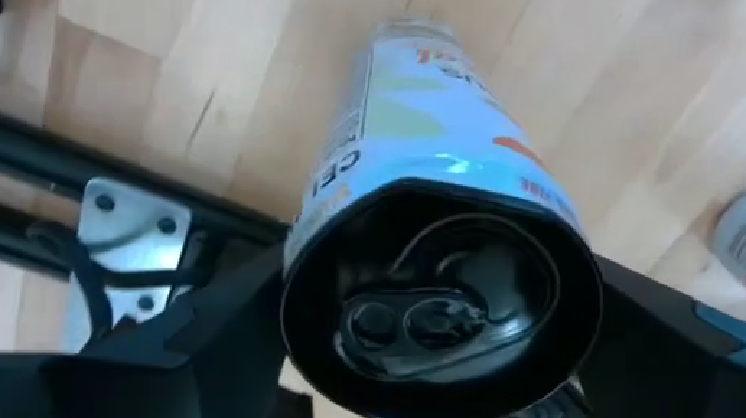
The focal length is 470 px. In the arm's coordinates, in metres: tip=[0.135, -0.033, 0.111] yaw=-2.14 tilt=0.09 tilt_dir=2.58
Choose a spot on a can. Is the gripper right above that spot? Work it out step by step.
Can: pixel (443, 299)
Going straight down, the gripper lands at: (418, 260)
Error right in the image: about 0.002 m
Error up in the image: about 0.011 m, after correcting for the viewing angle (in raw pixels, the point is below the landing spot)
Image right, in the arm's axes = (cos(yaw), sin(yaw)) = (cos(-2.14), sin(-2.14)) = (-0.539, -0.842)
Image up, in the arm's axes = (-sin(yaw), cos(yaw)) = (0.842, -0.539)
Move = error right * image right + error up * image up = 0.002 * (-0.539, -0.842) + 0.011 * (0.842, -0.539) = (0.008, -0.008) m
New position = tip + move = (0.135, -0.033) + (0.008, -0.008) = (0.143, -0.041) m
Length of the move = sqrt(0.008^2 + (-0.008)^2) = 0.011 m
Lined up (within 0.02 m)? 0.011 < 0.02, so yes
